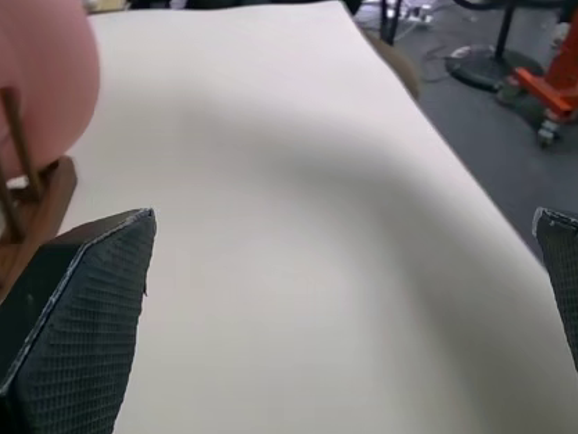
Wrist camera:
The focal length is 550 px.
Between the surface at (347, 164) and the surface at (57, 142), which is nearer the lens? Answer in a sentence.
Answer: The surface at (57, 142) is closest.
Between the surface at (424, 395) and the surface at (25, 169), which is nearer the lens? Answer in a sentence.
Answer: The surface at (424, 395) is closest.
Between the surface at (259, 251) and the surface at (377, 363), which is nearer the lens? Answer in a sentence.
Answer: The surface at (377, 363) is closest.
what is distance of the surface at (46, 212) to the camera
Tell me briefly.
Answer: About 35.1 centimetres from the camera.
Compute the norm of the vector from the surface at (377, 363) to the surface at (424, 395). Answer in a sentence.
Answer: That's roughly 2.7 centimetres.
